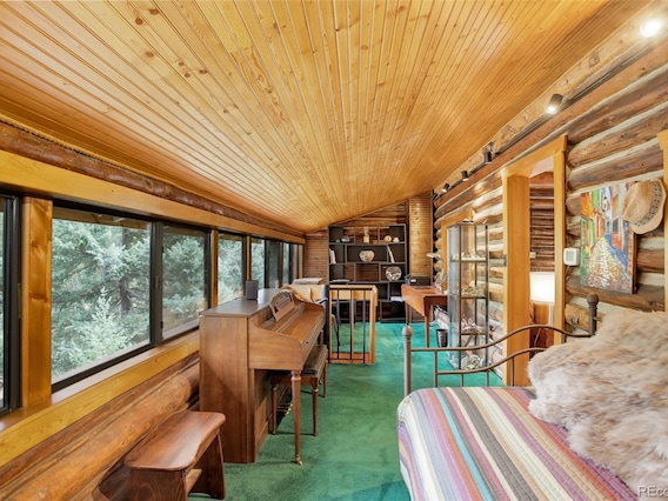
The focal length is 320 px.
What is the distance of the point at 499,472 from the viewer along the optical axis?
42.1 inches

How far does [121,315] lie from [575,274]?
10.7 feet

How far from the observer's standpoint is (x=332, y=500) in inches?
75.3

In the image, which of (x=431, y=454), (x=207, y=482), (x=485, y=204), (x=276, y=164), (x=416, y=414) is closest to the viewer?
(x=431, y=454)

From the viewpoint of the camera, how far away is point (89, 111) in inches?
50.7

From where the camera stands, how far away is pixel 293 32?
1.24 metres

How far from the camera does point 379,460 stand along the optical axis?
2.28m

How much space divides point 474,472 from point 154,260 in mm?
2358

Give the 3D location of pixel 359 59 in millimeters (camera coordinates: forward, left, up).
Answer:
(1547, -125, 940)

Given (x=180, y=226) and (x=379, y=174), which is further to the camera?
(x=379, y=174)

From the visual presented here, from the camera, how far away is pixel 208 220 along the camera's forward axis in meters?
2.97

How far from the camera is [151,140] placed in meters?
1.66

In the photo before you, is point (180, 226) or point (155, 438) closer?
point (155, 438)

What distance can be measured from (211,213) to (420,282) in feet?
13.4

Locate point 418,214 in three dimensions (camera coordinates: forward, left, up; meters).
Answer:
(7.17, -1.92, 0.82)

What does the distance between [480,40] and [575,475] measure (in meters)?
2.01

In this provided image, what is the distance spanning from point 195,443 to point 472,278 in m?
3.34

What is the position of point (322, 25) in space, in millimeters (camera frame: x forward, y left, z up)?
(1252, 44, 895)

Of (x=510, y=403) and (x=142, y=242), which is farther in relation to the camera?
(x=142, y=242)

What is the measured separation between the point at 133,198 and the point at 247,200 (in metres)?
1.58

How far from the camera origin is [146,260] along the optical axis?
235cm

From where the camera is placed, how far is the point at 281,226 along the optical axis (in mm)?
5805

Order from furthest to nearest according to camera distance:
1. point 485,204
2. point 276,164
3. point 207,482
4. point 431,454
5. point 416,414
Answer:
1. point 485,204
2. point 276,164
3. point 207,482
4. point 416,414
5. point 431,454
